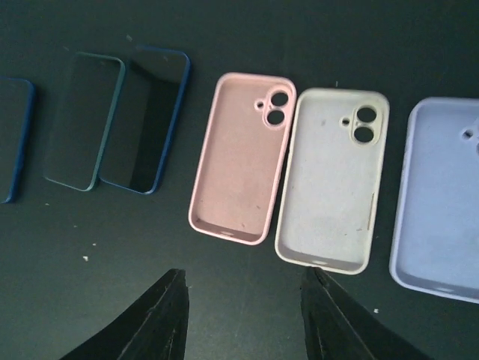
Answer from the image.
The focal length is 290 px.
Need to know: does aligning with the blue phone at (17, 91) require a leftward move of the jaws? yes
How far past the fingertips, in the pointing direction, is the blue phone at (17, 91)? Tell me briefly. That'd be 28.9 centimetres.
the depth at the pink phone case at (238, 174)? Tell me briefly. Roughly 27.3 centimetres from the viewpoint.
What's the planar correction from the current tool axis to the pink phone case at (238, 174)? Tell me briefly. Go 0.4 centimetres left and 4.2 centimetres down.
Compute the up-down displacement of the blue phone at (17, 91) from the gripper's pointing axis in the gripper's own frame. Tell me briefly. Estimate: 1.5 centimetres up.
